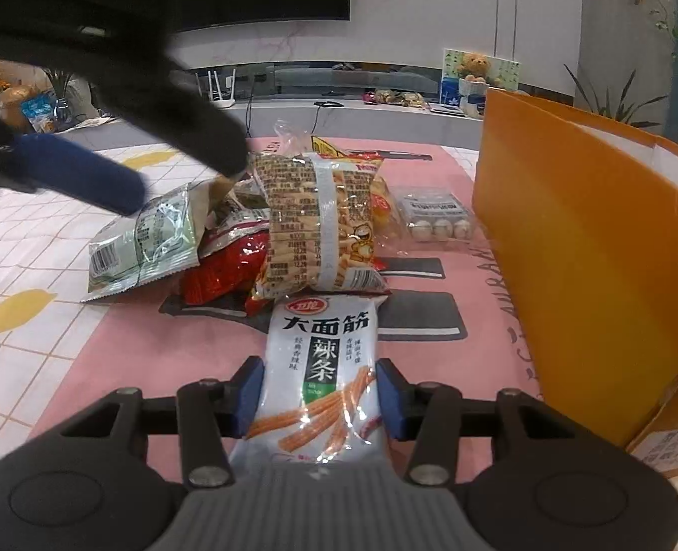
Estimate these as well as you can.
Depth-wise, which is further back, the point at <418, 194> or the orange box @ <592, 262>?
Answer: the point at <418, 194>
Who's farther from the camera here, the red bag @ <222, 272> or the gold cracker bag @ <321, 227>?
Answer: the red bag
Answer this for the image: the point at <208, 26> closer to the camera than the white spicy-strip packet @ <321, 371>?
Answer: no
Find the distance between the orange box @ <592, 262> and the point at <164, 243>. Roughly is fine.
Answer: roughly 8 inches
Between the green-white bag @ <146, 237> and the point at <78, 409>, what's closest to the camera?
Answer: the point at <78, 409>
